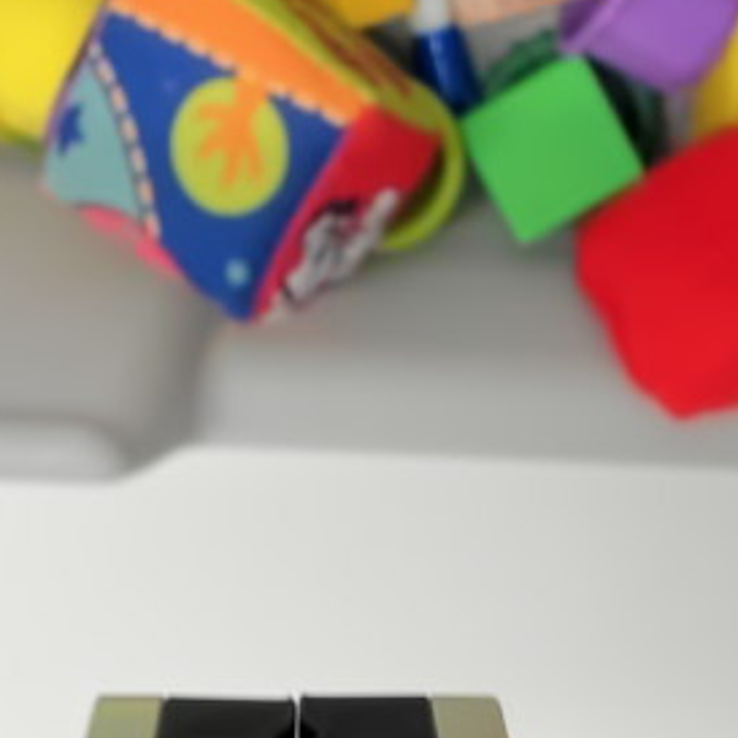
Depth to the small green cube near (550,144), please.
It's roughly 43.4 cm from the lens.
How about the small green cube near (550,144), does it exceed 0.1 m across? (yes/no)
no
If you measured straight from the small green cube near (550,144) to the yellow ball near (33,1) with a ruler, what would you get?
~16.3 cm
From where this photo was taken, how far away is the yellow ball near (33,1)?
39.8 cm from the camera.
